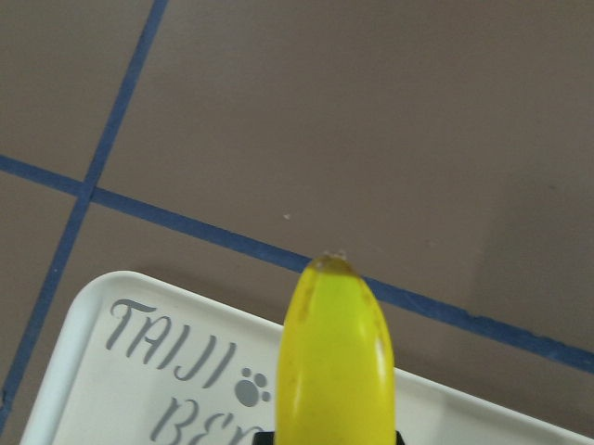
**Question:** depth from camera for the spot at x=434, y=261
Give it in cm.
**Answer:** I'd say 23.1 centimetres.

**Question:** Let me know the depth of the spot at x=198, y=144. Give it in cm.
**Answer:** Approximately 26.6 centimetres.

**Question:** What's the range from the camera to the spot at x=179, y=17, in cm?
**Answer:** Around 28.4 centimetres.

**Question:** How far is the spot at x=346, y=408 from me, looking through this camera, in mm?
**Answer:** It's roughly 125 millimetres from the lens.

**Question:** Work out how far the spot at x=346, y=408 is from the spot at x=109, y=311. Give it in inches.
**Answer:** The distance is about 7.0 inches.

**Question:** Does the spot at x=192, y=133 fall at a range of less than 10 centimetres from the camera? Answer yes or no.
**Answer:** no

